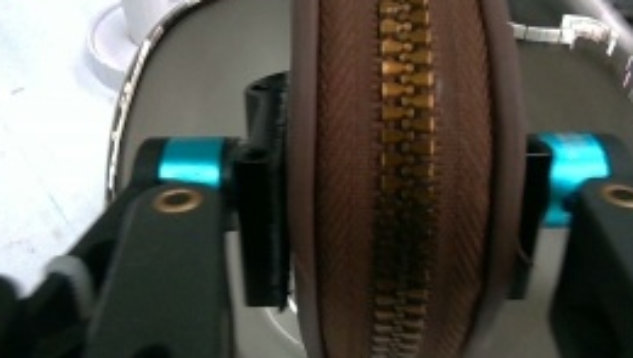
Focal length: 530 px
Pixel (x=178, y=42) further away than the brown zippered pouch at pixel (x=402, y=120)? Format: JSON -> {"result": true}
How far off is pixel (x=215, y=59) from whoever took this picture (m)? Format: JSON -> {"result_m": 0.151}
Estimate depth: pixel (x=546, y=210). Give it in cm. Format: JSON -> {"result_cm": 8.8}
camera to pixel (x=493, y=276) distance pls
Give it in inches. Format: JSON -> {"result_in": 3.1}
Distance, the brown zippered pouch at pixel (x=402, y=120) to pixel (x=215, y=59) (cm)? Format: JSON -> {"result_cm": 9.4}
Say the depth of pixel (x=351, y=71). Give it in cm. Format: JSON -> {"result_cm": 7.1}
